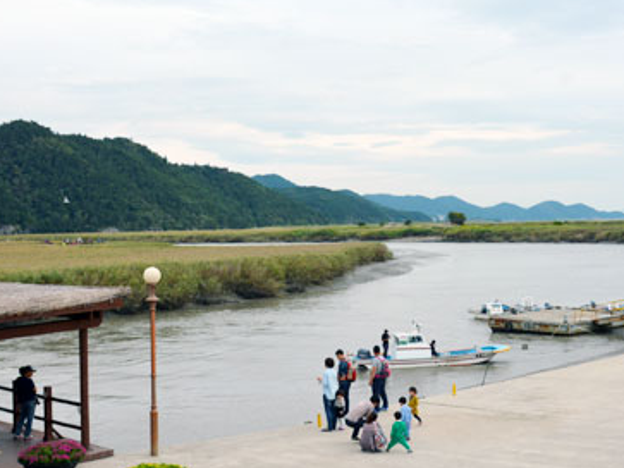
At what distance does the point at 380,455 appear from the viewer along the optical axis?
17802 millimetres

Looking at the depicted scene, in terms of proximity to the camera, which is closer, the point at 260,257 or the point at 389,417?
the point at 389,417

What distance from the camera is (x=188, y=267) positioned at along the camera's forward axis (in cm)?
6549

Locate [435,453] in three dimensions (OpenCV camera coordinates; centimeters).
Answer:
(255, 451, 1792)

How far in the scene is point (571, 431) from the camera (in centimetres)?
2007

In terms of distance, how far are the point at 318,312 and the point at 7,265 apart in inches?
908

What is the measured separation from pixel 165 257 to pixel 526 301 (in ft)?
104

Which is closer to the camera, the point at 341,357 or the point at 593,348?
the point at 341,357

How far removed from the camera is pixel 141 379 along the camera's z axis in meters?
34.8

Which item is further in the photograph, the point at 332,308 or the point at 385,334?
the point at 332,308

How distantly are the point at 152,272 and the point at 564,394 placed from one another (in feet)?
44.9

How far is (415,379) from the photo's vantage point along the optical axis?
3588 centimetres

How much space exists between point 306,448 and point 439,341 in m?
29.3

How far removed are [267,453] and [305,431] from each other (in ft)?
9.04

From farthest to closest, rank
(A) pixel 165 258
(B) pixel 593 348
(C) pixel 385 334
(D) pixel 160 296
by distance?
(A) pixel 165 258
(D) pixel 160 296
(B) pixel 593 348
(C) pixel 385 334

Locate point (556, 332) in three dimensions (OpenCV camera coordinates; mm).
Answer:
(14239, 5772, 50677)

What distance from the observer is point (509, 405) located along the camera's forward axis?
23581 millimetres

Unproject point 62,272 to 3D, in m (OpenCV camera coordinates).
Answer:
(-16.41, 2.55, 57.74)

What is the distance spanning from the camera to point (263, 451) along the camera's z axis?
59.7ft

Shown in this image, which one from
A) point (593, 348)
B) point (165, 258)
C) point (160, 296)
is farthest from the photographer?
point (165, 258)

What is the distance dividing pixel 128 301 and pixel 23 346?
42.5 ft

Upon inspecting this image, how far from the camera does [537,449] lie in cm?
1808

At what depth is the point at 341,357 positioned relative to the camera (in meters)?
21.2
